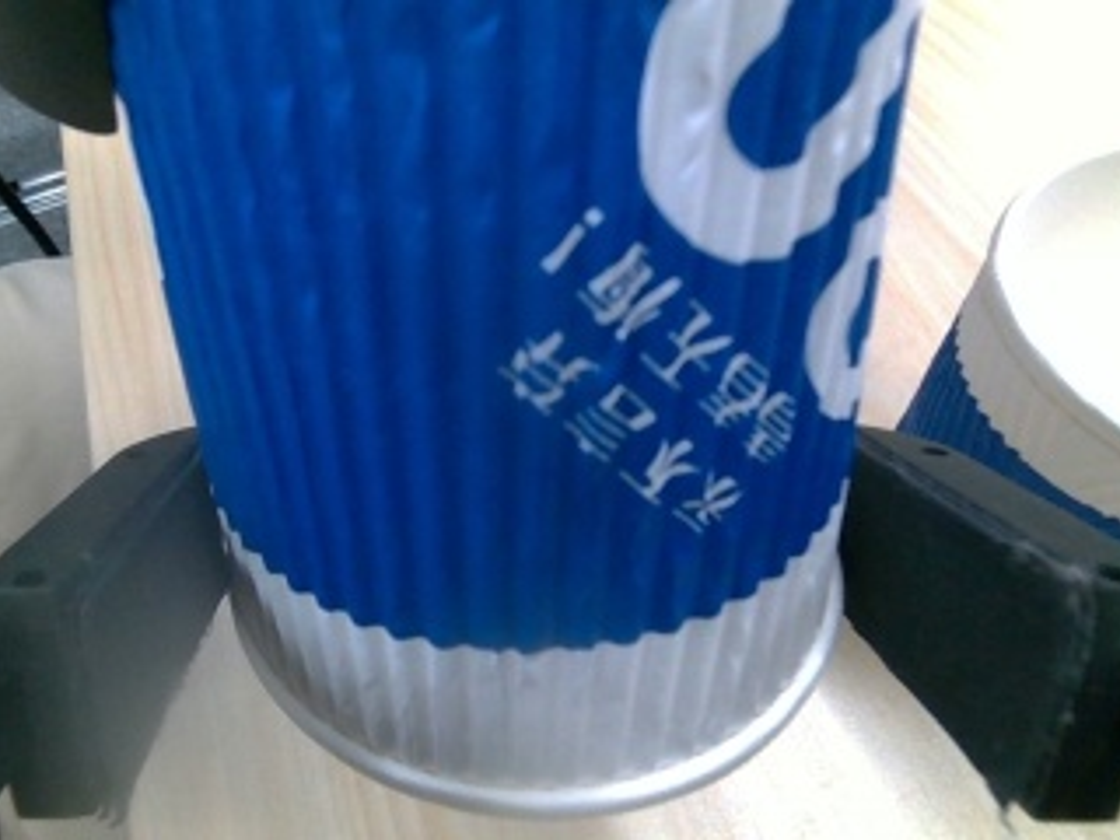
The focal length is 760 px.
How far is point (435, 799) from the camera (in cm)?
7.7
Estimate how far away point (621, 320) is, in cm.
5.3
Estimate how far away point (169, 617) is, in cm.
7.7
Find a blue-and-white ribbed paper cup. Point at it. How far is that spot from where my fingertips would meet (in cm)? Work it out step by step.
Where the fingertips would meet: at (513, 463), depth ≈ 11.2 cm
Blue-and-white ribbed paper cup: at (519, 204), depth ≈ 4.8 cm
Ahead = object depth − fingertip depth = 4.8 − 11.2 = -6.4 cm
Right of the fingertips ≈ -0.5 cm
Down from the fingertips ≈ -2.0 cm
Distance = √(ahead² + right² + down²) = √((-6.4)² + (-0.5)² + (-2.0)²) = 6.7 cm
